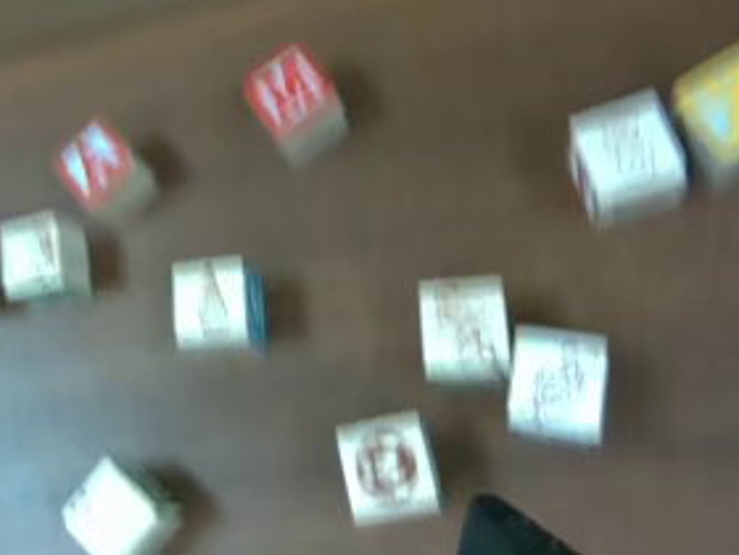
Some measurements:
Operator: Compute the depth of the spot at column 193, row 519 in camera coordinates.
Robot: about 13.9 inches
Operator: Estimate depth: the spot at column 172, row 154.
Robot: about 15.5 inches
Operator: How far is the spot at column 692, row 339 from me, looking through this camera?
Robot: about 13.5 inches
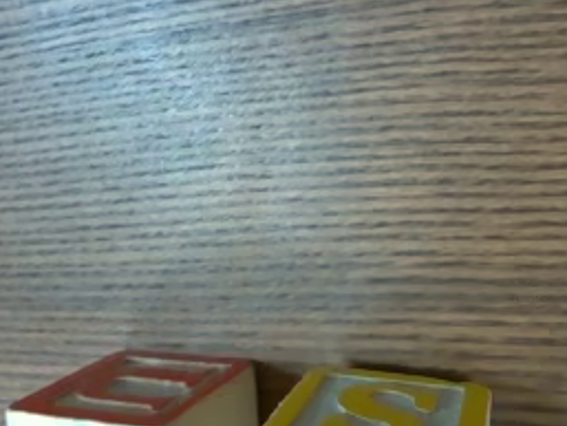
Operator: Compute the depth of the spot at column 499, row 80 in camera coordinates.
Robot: about 4.2 inches
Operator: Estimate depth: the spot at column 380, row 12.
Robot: about 4.4 inches
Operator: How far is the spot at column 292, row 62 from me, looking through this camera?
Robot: about 4.7 inches
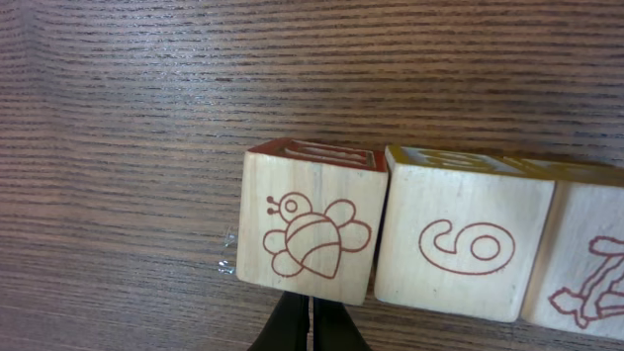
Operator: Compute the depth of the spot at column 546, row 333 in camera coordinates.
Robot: about 3.7 inches
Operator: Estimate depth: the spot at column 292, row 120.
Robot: about 3.7 inches
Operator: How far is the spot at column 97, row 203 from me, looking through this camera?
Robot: about 4.4 inches
